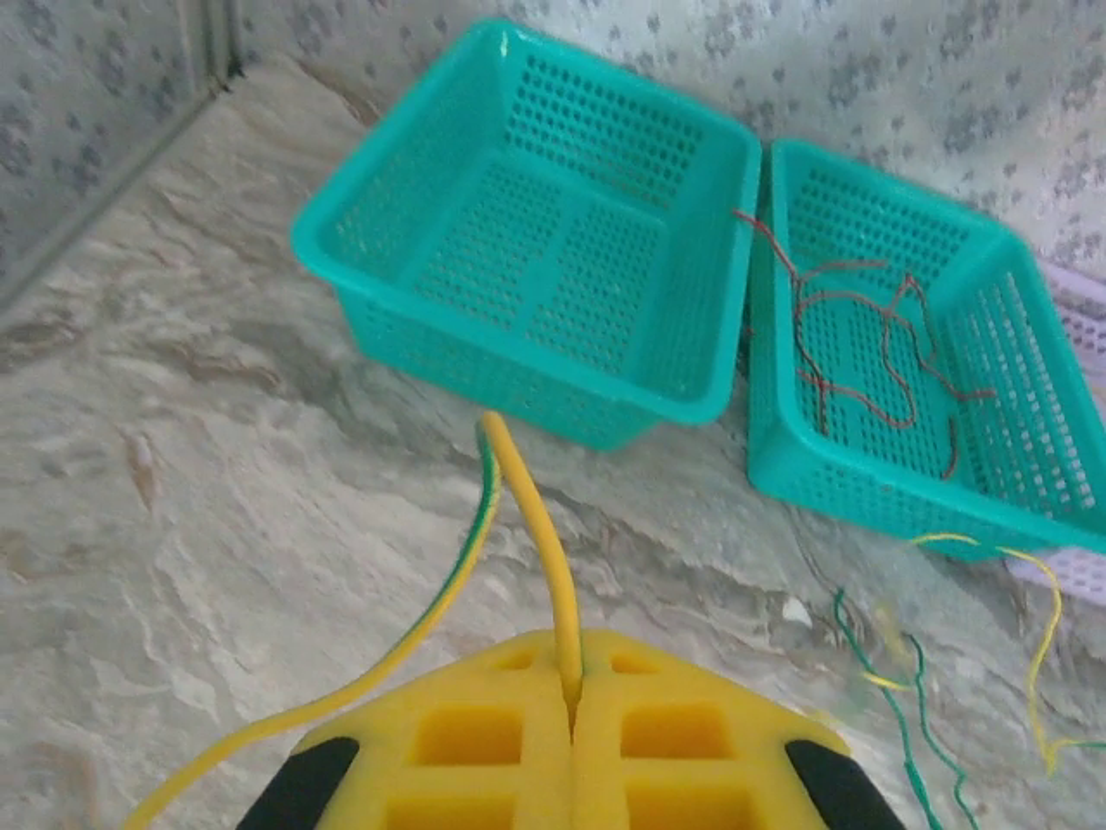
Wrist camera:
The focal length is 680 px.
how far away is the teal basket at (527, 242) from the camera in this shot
~57.2 centimetres
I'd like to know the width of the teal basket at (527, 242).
~26.2 centimetres
